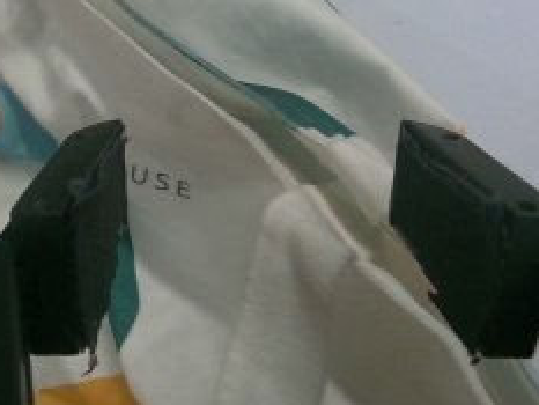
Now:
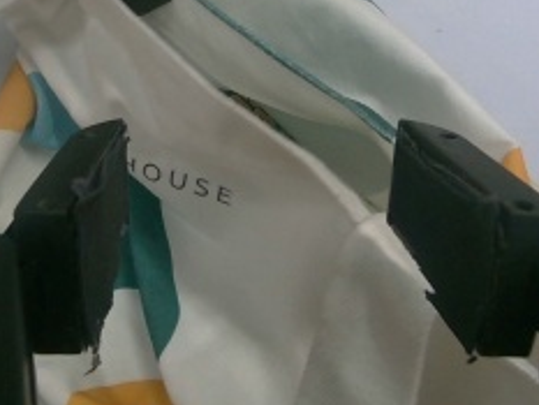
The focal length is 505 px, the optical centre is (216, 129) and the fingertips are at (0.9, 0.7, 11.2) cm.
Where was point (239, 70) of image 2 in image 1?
[187, 67]
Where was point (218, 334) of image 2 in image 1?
[175, 325]
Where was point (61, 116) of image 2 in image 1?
[27, 124]
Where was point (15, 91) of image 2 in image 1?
out of view
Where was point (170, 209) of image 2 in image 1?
[132, 204]
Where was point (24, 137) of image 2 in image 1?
out of view
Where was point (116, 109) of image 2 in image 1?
[85, 112]
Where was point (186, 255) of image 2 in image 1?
[147, 249]
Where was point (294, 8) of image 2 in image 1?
[246, 7]
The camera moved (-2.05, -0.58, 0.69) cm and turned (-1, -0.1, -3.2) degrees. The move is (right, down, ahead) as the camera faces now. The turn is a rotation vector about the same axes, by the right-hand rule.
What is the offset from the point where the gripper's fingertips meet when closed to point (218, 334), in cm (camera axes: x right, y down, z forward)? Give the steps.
Same point in image 1: (175, 325)
Lens distortion: small
Without the rotation = (175, 325) rotated by (1, 0.1, 3.2) degrees = (166, 312)
Disparity in x = 166 - 218 = -52 px
Pixels from centre = 166 - 216 = -50 px
Depth = (focal length * move right - pixels from centre * move ahead) / disparity = (505 * (-2.05) - (-50) * 0.69) / (-52) = (-1035.25 - (-34.5)) / (-52) = -1000.75 / (-52) = 19.2 cm
Right of the camera = (x - centre x) * depth / focal length = (218 - 216) * 19.2 / 505 = 0.1 cm
Down from the camera = (y - centre y) * depth / focal length = (334 - 129) * 19.2 / 505 = 7.8 cm
Offset = (right, down, depth) - fingertips = (0.1, 7.8, 19.2) - (0.9, 0.7, 11.2) = (-0.8, 7.1, 8.0) cm
Between the fingers? no
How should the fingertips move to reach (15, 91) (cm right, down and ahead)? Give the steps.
Same point in image 1: out of view, so can't triangulate
Depth by eye ~ 25.7 cm
Right of the camera = (x - centre x) * depth / focal length = (15 - 216) * 25.7 / 505 = -10.2 cm
Down from the camera = (y - centre y) * depth / focal length = (91 - 129) * 25.7 / 505 = -1.9 cm
Offset = (right, down, depth) - fingertips = (-10.2, -1.9, 25.7) - (0.9, 0.7, 11.2) = (-11.1, -2.6, 14.5) cm
Between the fingers? no
